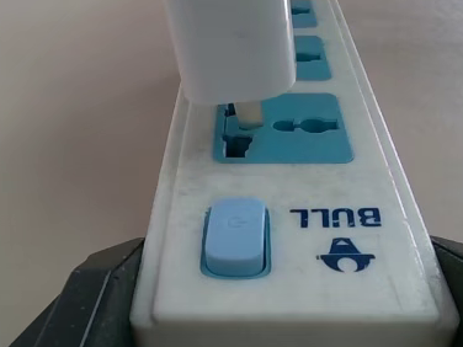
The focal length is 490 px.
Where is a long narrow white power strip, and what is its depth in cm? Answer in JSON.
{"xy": [294, 278], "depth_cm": 8.6}
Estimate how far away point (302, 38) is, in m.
0.166
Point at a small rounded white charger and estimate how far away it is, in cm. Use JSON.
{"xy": [224, 5], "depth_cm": 8.4}
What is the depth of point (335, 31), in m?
0.171
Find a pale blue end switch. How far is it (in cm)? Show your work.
Position in the image: (234, 239)
Edges: (203, 236), (267, 238)
Apparent size = √((267 − 203)² + (238 − 236)²) = 64 px
Actual size ≈ 1.2 cm
Distance from the camera = focal length × actual size ÷ apparent size = 490 × 1.2 ÷ 64 = 9.2 cm
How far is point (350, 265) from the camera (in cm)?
8.8
